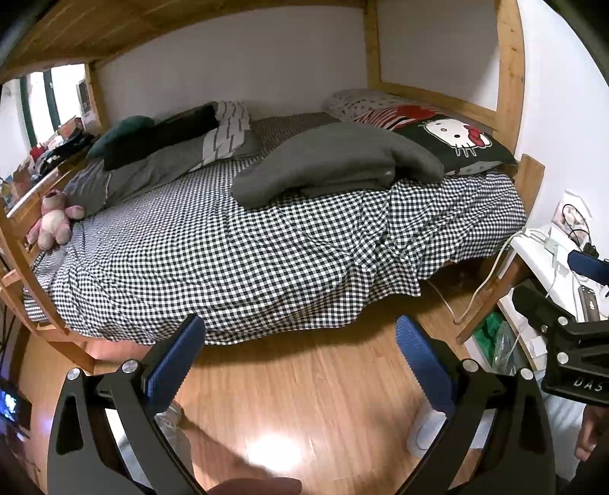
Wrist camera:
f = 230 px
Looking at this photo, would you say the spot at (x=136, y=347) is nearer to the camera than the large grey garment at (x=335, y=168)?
No.
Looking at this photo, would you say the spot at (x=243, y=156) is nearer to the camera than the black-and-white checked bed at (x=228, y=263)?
No.
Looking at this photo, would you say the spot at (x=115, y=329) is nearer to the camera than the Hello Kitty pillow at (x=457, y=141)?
Yes.
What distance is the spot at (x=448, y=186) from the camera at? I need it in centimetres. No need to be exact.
That's 57 cm.
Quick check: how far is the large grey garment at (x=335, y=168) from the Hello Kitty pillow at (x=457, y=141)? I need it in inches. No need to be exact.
About 18 in, straight-line.
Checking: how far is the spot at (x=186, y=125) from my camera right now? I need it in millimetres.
Approximately 885 mm.
